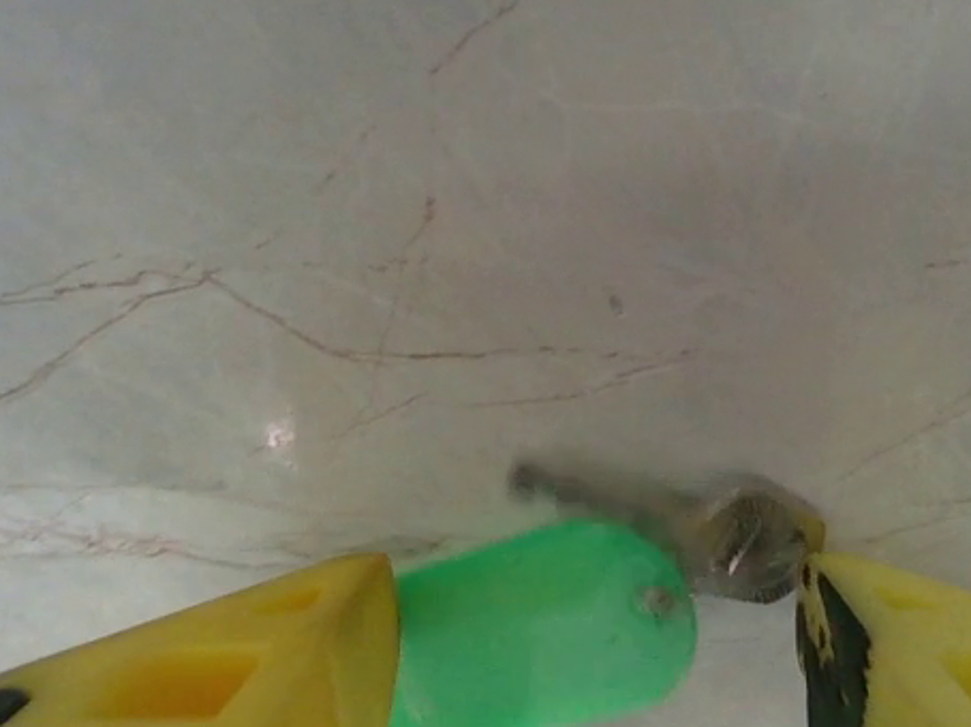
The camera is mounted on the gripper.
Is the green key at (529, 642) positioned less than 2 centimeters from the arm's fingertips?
yes
